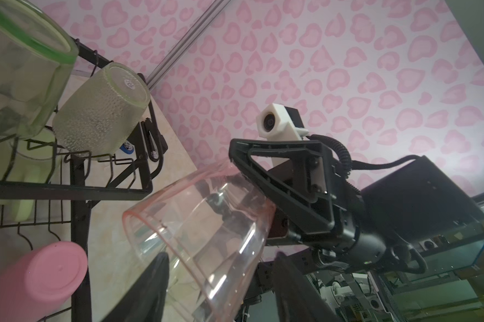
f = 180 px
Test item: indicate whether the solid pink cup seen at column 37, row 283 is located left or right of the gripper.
Left
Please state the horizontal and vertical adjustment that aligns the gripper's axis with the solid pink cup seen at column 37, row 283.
Left: 19.1 cm and down: 11.1 cm
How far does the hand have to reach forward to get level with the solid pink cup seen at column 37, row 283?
5.8 cm
